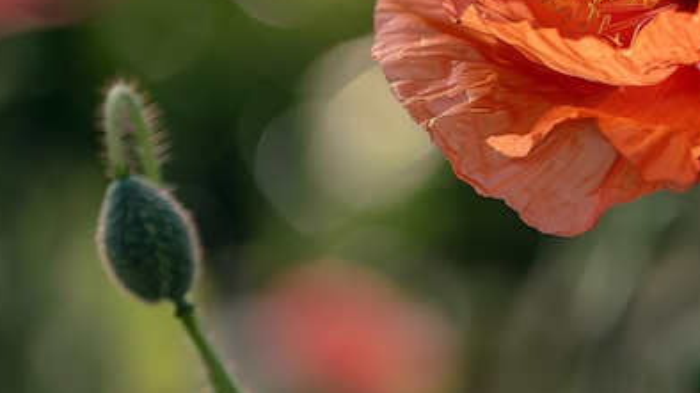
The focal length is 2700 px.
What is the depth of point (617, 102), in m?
0.35
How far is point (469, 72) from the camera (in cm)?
35.3
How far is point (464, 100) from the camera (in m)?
0.35
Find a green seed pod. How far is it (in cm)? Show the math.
Location: (148, 240)
Edges: (119, 178), (180, 306)
Apparent span = sqrt((180 - 119)^2 + (306 - 178)^2) = 142 px
True span ≈ 1.8 cm
Depth = focal length * true span / apparent span = 2700 * 1.8 / 142 = 34.2 cm
